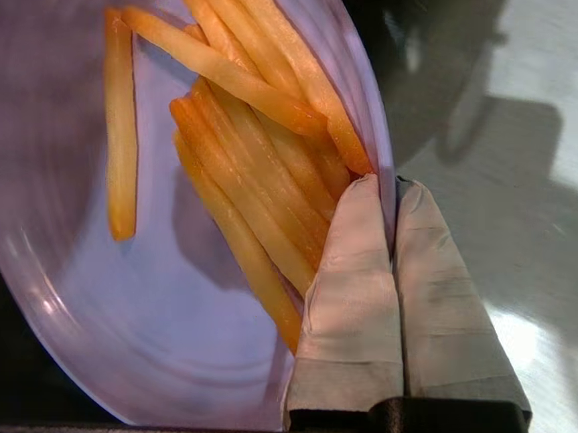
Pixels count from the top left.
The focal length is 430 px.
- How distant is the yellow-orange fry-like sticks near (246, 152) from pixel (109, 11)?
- I get 9.1 cm.
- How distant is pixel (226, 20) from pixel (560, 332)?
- I get 20.2 cm.
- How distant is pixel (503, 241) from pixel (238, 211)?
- I get 12.9 cm.
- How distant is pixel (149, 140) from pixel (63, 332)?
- I get 9.4 cm.
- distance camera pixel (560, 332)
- About 19.4 cm.
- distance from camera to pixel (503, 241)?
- 19.8 cm from the camera.
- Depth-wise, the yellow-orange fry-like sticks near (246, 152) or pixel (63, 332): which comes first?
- I'd say the yellow-orange fry-like sticks near (246, 152).
